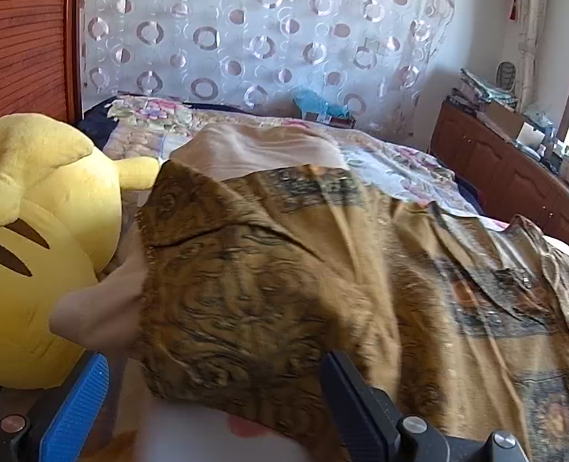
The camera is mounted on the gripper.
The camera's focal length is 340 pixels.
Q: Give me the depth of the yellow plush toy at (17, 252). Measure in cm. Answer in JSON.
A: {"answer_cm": 27.7}
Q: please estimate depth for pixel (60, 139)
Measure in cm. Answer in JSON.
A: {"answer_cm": 33.1}
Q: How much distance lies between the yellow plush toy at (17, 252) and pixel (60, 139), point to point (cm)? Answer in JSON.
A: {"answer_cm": 14.3}
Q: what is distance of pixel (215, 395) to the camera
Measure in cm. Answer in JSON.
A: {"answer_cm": 13.7}
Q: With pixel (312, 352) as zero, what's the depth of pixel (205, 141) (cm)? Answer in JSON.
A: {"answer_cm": 15.6}
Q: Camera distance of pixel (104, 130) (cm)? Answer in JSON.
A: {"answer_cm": 86.0}
